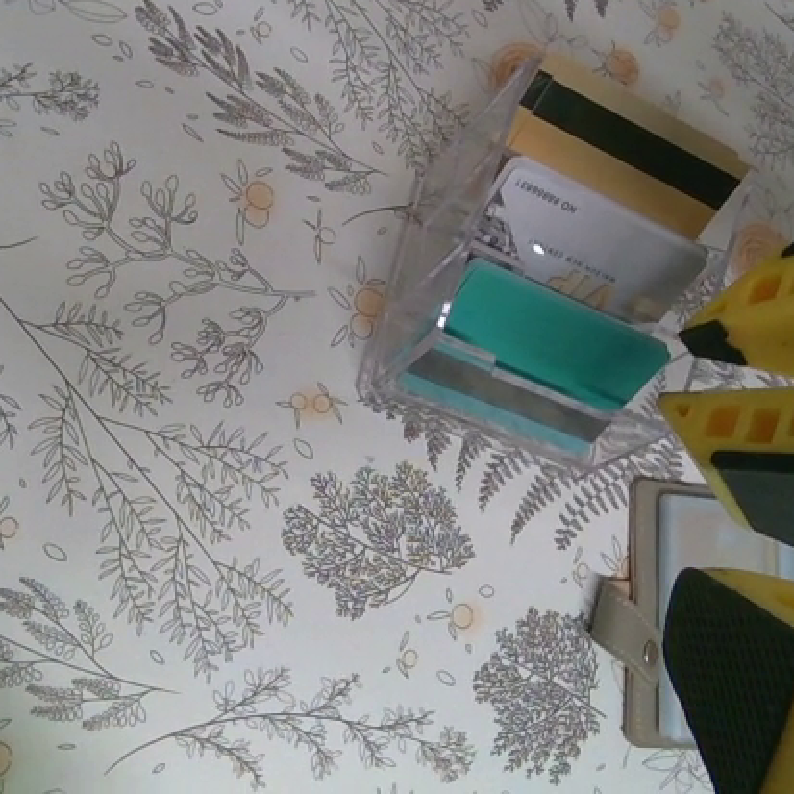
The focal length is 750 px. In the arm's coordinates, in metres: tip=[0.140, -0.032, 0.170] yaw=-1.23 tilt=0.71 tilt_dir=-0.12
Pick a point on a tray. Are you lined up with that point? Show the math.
Tray: at (541, 283)
Going straight down, the gripper lands at: (122, 522)
Gap right in the image: about 0.141 m
Gap up in the image: about 0.080 m
Image right, in the arm's axes = (cos(yaw), sin(yaw)) = (cos(-1.23), sin(-1.23)) = (0.334, -0.942)
Image up, in the arm's axes = (-sin(yaw), cos(yaw)) = (0.942, 0.334)
Move = gap right * image right + gap up * image up = 0.141 * (0.334, -0.942) + 0.080 * (0.942, 0.334) = (0.122, -0.106) m
New position = tip + move = (0.140, -0.032) + (0.122, -0.106) = (0.262, -0.138) m
Distance to move = sqrt(0.122^2 + (-0.106)^2) = 0.162 m
Lined up (within 0.02 m)? 0.162 >= 0.02, so no
